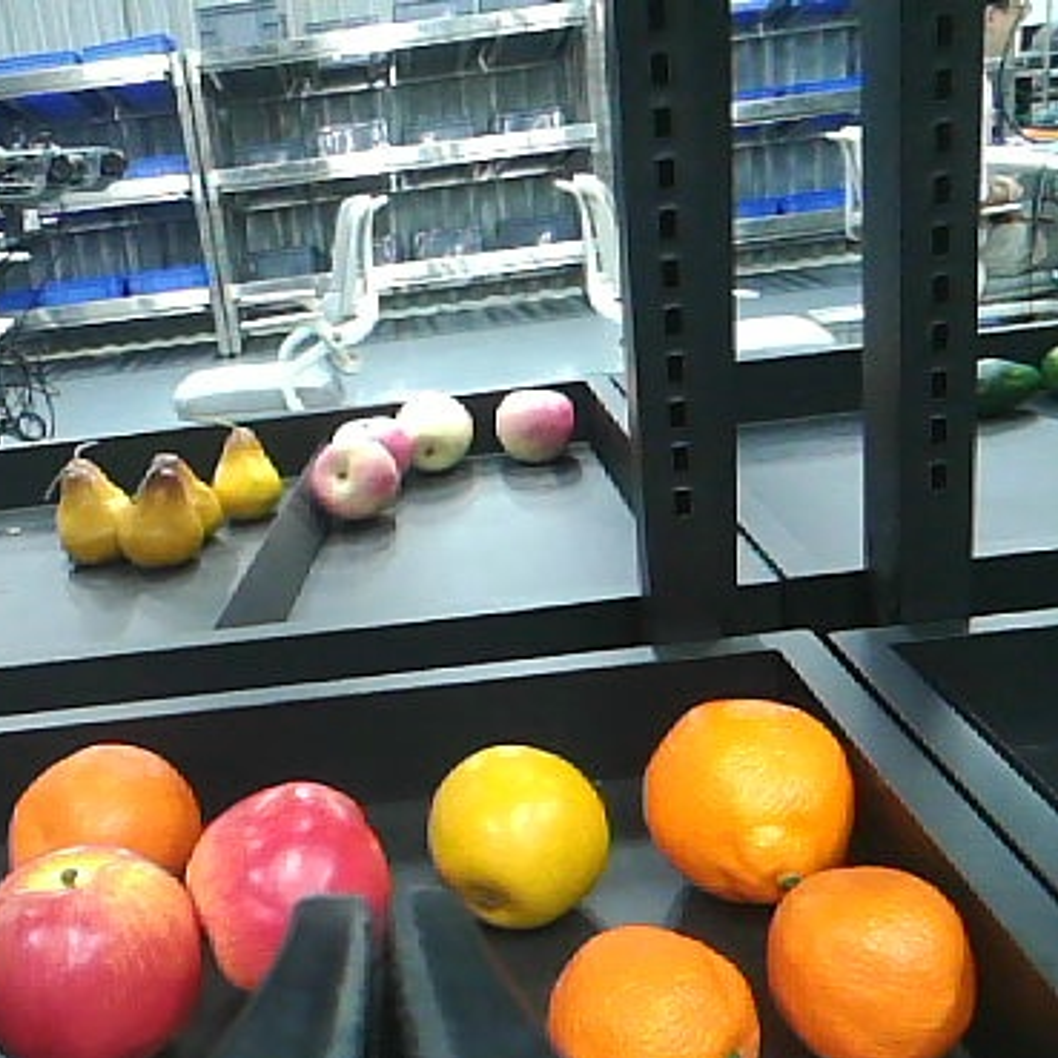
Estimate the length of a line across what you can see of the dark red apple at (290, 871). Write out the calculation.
True span ≈ 8.2 cm
Edge pixels: (198, 918), (372, 830)
Apparent span = √((372 - 198)² + (918 - 830)²) = 195 px
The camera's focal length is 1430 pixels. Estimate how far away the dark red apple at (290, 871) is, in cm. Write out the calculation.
Depth = focal length · true span / apparent span = 1430 · 8.2 / 195 = 60.1 cm
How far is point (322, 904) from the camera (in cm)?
11.2
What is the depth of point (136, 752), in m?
0.725
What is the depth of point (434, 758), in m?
0.830
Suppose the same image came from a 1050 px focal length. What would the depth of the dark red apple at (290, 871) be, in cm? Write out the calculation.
Depth = focal length · true span / apparent span = 1050 · 8.2 / 195 = 44.2 cm
